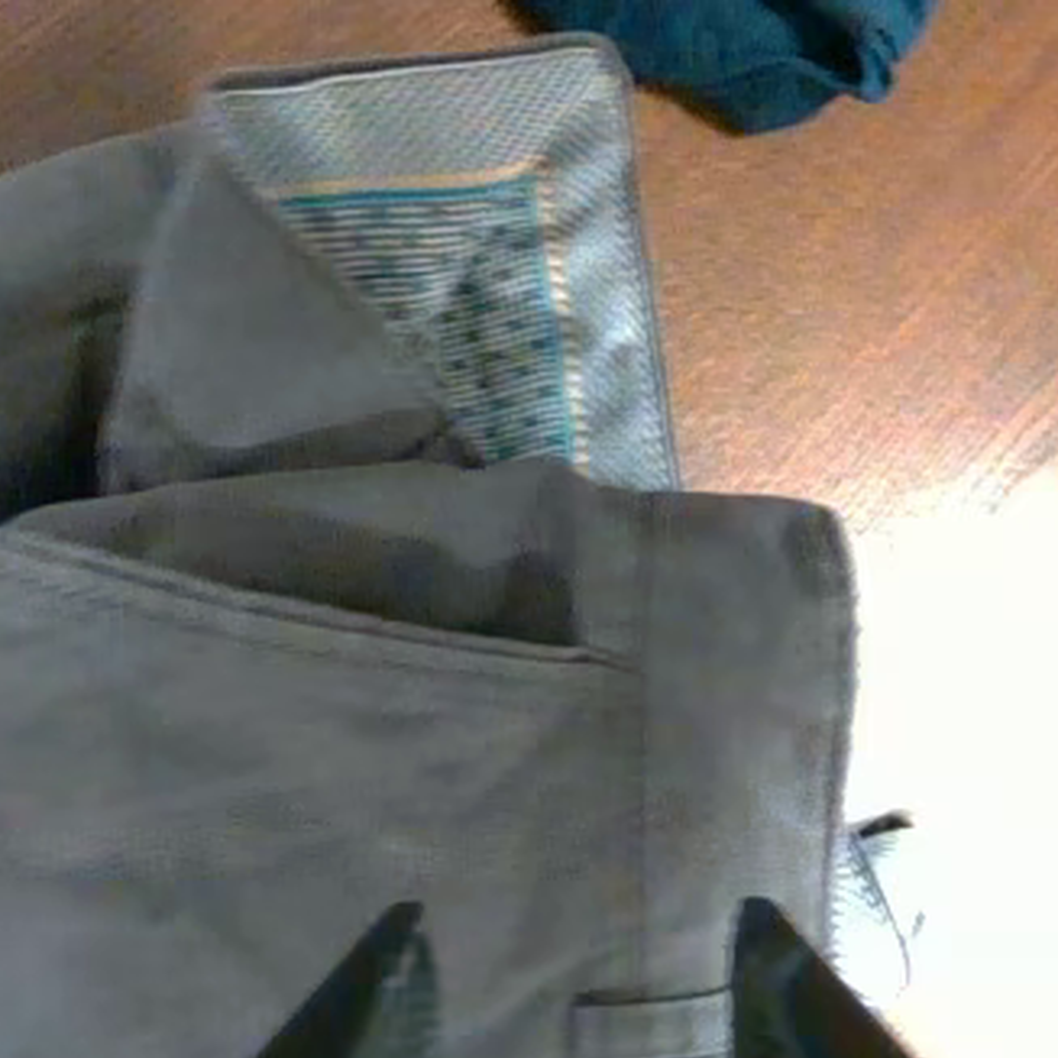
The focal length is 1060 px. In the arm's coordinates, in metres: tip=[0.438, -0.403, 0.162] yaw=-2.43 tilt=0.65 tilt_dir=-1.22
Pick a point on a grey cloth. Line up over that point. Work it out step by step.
Grey cloth: at (95, 668)
Spot straight below the gripper: (463, 861)
Offset right in the picture ≈ -0.054 m
Offset up in the picture ≈ 0.028 m
Picture right, in the arm's axes = (cos(yaw), sin(yaw)) = (cos(-2.43), sin(-2.43)) = (-0.757, -0.653)
Picture up, in the arm's axes = (-sin(yaw), cos(yaw)) = (0.653, -0.757)
Move = offset right × picture right + offset up × picture up = -0.054 × (-0.757, -0.653) + 0.028 × (0.653, -0.757) = (0.059, 0.014) m
Target = tip + move = (0.438, -0.403) + (0.059, 0.014) = (0.497, -0.389) m
Distance to move = √(0.059² + 0.014²) = 0.061 m
Lined up before moving (within 0.02 m)? 0.061 ≥ 0.02, so no
